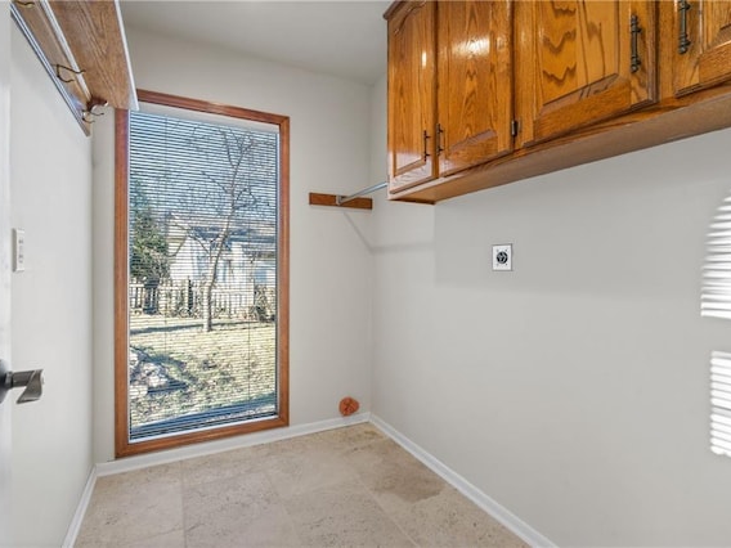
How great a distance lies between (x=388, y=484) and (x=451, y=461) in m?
0.37

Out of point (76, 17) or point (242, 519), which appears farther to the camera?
point (242, 519)

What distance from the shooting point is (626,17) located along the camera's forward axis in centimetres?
103

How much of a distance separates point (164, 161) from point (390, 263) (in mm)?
1621

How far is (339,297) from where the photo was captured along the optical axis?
2862 mm

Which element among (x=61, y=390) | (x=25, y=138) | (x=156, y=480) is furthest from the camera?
(x=156, y=480)

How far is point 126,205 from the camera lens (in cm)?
220

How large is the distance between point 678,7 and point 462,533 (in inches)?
78.2

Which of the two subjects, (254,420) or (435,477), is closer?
(435,477)

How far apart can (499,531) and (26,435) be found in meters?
1.87

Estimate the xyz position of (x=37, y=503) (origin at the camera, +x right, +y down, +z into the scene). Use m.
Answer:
(-1.06, 0.74, 1.21)

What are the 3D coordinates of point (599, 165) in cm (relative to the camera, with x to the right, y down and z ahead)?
(85, -40, 143)

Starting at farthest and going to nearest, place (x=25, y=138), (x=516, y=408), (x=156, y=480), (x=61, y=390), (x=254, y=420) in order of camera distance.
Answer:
(x=254, y=420), (x=156, y=480), (x=516, y=408), (x=61, y=390), (x=25, y=138)

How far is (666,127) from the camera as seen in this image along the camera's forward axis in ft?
3.64

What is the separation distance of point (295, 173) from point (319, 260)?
2.11 feet

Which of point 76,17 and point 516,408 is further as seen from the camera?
point 516,408

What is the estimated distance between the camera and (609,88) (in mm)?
1066

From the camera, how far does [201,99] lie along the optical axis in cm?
240

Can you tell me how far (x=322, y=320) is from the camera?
2.80 meters

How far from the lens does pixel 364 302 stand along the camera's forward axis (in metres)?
2.97

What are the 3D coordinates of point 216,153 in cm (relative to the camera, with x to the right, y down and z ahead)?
(-99, -80, 251)

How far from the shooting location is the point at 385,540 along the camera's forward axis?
1.68 m

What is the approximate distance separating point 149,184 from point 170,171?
15cm
